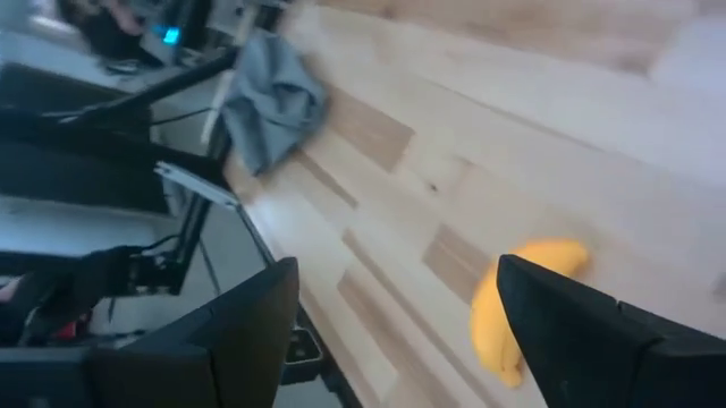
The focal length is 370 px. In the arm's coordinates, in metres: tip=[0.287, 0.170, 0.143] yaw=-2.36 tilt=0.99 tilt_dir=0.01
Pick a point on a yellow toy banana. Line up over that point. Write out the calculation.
Yellow toy banana: at (556, 254)
Going straight down, the gripper lands at: (585, 286)
Offset right in the image ≈ -0.006 m
Offset up in the image ≈ 0.018 m
Image right, in the arm's axes = (cos(yaw), sin(yaw)) = (cos(-2.36), sin(-2.36)) = (-0.710, -0.704)
Image up, in the arm's axes = (-sin(yaw), cos(yaw)) = (0.704, -0.710)
Move = offset right × image right + offset up × image up = -0.006 × (-0.710, -0.704) + 0.018 × (0.704, -0.710) = (0.017, -0.009) m
Target = tip + move = (0.287, 0.170) + (0.017, -0.009) = (0.304, 0.161) m
Distance to move = √(0.017² + (-0.009)²) = 0.019 m
Already lined up (within 0.02 m)? 0.019 < 0.02, so yes
